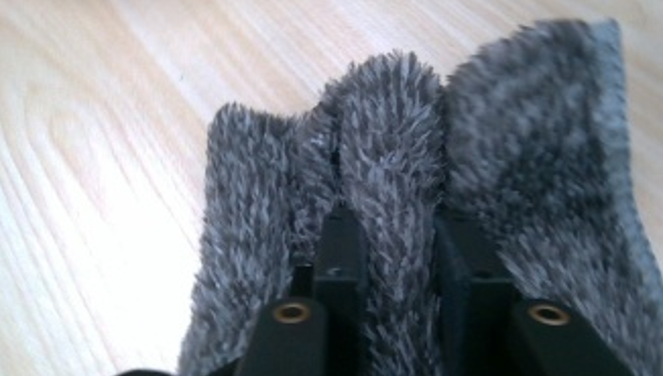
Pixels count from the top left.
[request] distance from camera to the surface at column 592, row 80? Roughly is fine. Reply in plain English.
[reply] 3 inches from the camera.
[request] Estimate the camera's range to the surface at column 539, row 372. Roughly is fine. Reply in plain English.
[reply] 2 inches from the camera.
[request] Find the depth of the surface at column 645, row 118. Roughly is fine. Reply in plain English.
[reply] Roughly 5 inches.
[request] Can you tell if the surface at column 556, row 265 is closer to the camera than the surface at column 106, row 55? Reply YES or NO.
[reply] YES.
[request] Determine whether the surface at column 517, row 324 or the surface at column 257, row 98 is closer to the camera. Reply in plain English.
[reply] The surface at column 517, row 324 is closest.
